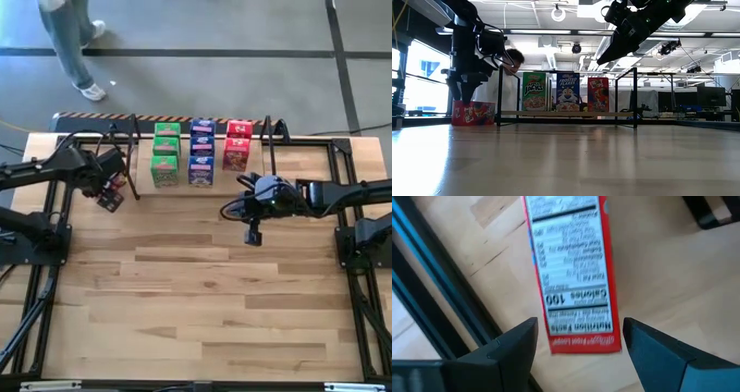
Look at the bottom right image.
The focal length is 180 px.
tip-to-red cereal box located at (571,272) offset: Left 8 mm; up 33 mm; forward 2 mm.
